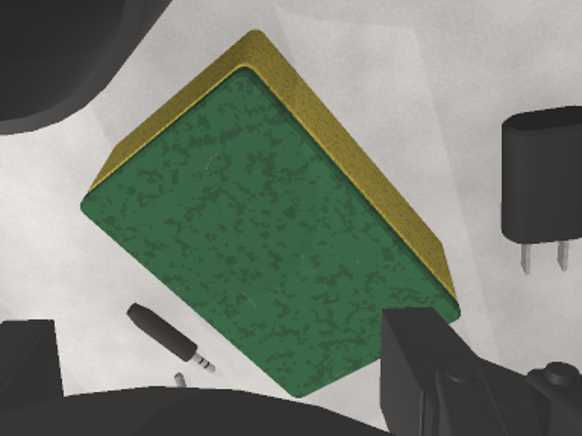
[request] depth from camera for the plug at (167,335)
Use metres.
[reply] 0.264m
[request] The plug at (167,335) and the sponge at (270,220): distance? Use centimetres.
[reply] 10.0cm
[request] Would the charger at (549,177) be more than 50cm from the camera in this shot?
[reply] No
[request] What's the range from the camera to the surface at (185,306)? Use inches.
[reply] 10.4in
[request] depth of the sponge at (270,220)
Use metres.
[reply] 0.190m
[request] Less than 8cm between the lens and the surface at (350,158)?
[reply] No
